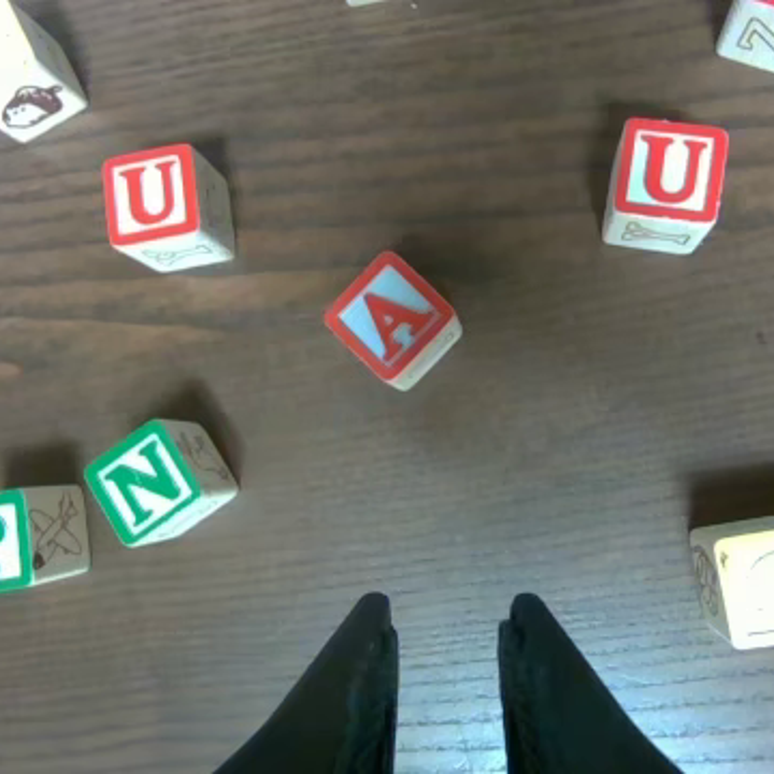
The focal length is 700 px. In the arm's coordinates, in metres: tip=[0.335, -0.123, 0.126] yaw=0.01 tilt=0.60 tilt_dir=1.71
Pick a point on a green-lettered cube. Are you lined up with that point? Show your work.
Green-lettered cube: pixel (162, 482)
Spot straight below the gripper: (472, 547)
Offset right in the picture: about -0.093 m
Offset up in the picture: about 0.020 m
Picture right, in the arm's axes = (cos(yaw), sin(yaw)) = (cos(0.01), sin(0.01)) = (1.000, 0.010)
Picture up, in the arm's axes = (-sin(yaw), cos(yaw)) = (-0.010, 1.000)
Move = offset right * picture right + offset up * picture up = -0.093 * (1.000, 0.010) + 0.020 * (-0.010, 1.000) = (-0.093, 0.019) m
Goal = tip + move = (0.335, -0.123) + (-0.093, 0.019) = (0.242, -0.104) m
Length of the move = sqrt((-0.093)^2 + 0.019^2) = 0.095 m
Lined up (within 0.02 m)? 0.095 >= 0.02, so no
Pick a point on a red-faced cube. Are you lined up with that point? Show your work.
Red-faced cube: pixel (390, 319)
Spot straight below the gripper: (472, 547)
Offset right in the picture: about -0.023 m
Offset up in the picture: about 0.069 m
Picture right, in the arm's axes = (cos(yaw), sin(yaw)) = (cos(0.01), sin(0.01)) = (1.000, 0.010)
Picture up, in the arm's axes = (-sin(yaw), cos(yaw)) = (-0.010, 1.000)
Move = offset right * picture right + offset up * picture up = -0.023 * (1.000, 0.010) + 0.069 * (-0.010, 1.000) = (-0.024, 0.069) m
Goal = tip + move = (0.335, -0.123) + (-0.024, 0.069) = (0.311, -0.054) m
Length of the move = sqrt((-0.024)^2 + 0.069^2) = 0.073 m
Lined up (within 0.02 m)? 0.073 >= 0.02, so no
